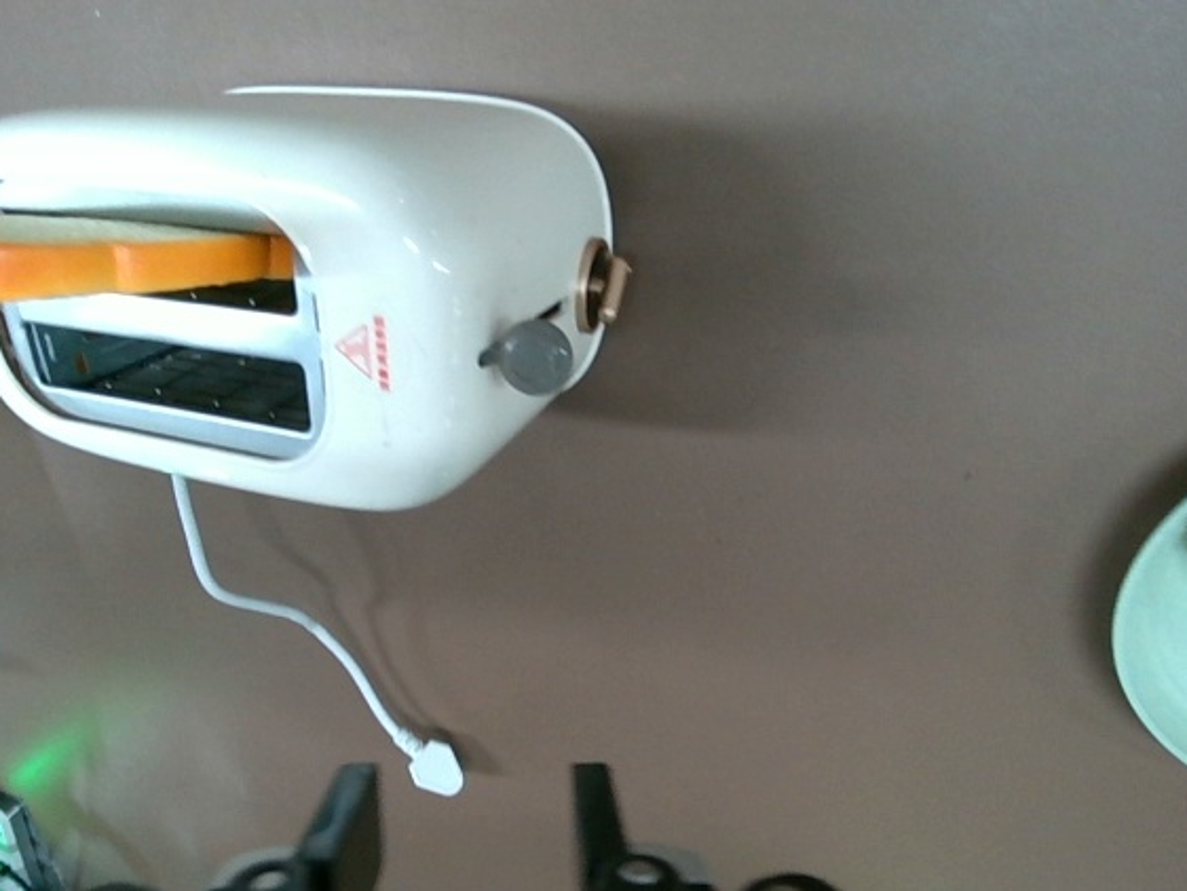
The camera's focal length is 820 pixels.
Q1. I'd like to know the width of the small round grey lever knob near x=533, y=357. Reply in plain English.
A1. roughly 2.3 centimetres

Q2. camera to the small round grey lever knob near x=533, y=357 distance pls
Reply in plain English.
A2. Around 25.8 centimetres.

